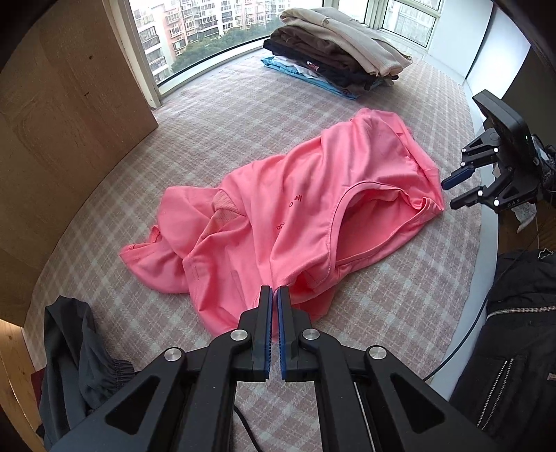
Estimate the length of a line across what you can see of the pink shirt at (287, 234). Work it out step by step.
True span ~ 16.8 cm
Opposite edges: (257, 160), (321, 316)
Apparent span = sqrt((321 - 257)**2 + (316 - 160)**2) = 169 px
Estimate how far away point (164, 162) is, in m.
0.280
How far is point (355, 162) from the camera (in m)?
0.205
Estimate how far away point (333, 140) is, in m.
0.216
